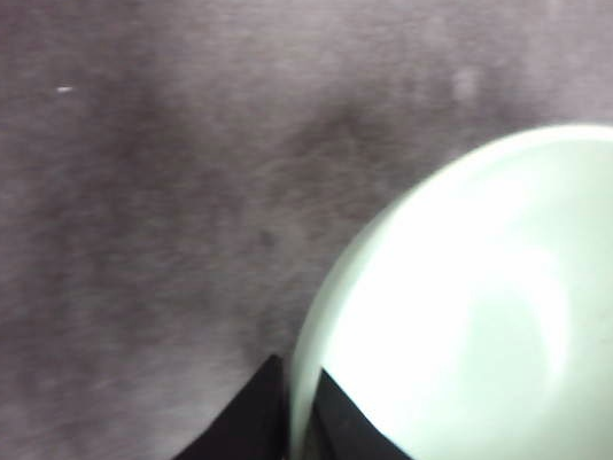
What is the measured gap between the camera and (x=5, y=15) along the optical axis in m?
0.124

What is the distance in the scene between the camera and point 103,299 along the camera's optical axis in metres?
0.131

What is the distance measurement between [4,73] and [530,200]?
0.443ft

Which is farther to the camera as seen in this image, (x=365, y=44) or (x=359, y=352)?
(x=365, y=44)

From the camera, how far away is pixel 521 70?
18.1 centimetres

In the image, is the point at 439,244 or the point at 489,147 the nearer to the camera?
the point at 489,147

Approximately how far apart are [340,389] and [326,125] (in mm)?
82

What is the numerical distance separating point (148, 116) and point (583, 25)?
156 mm

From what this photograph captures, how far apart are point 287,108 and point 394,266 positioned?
54 mm

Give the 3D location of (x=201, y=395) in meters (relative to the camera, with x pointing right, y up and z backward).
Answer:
(-0.029, -0.045, -0.140)

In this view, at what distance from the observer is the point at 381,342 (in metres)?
0.141

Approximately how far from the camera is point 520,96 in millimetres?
180

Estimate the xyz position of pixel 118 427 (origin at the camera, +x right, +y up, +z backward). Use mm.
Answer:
(-48, -51, -132)

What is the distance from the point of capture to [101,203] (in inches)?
5.18

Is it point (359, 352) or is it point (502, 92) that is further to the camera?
point (502, 92)

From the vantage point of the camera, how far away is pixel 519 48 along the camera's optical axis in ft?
0.593

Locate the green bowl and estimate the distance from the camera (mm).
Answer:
(490, 314), 155 mm

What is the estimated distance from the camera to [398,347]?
0.144m
